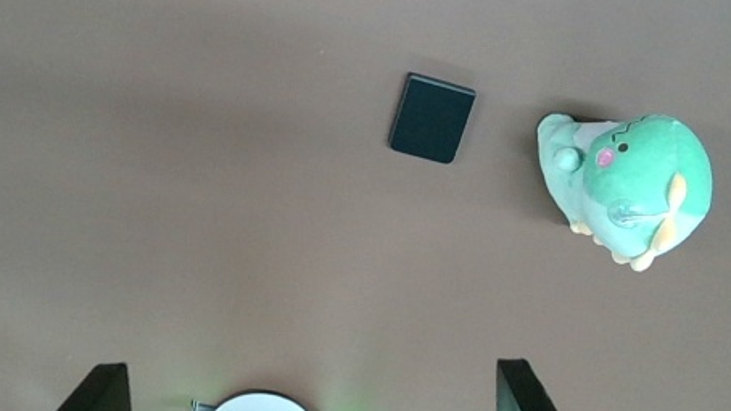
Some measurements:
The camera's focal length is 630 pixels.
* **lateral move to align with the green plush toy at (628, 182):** right: 238 millimeters
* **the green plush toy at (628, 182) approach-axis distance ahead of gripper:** 343 millimeters
